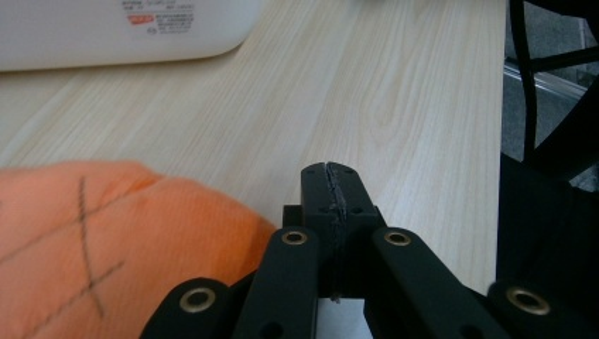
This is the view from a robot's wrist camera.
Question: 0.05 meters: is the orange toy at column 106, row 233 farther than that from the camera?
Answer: Yes

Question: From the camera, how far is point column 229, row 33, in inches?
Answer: Roughly 5.9 inches from the viewpoint.

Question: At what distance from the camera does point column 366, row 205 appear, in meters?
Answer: Maybe 0.082 meters.

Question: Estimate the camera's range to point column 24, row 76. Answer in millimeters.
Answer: Looks like 150 millimeters.

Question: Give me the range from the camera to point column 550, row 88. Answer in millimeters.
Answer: The camera is 1152 millimeters from point column 550, row 88.

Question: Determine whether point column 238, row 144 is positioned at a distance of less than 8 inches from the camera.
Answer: Yes

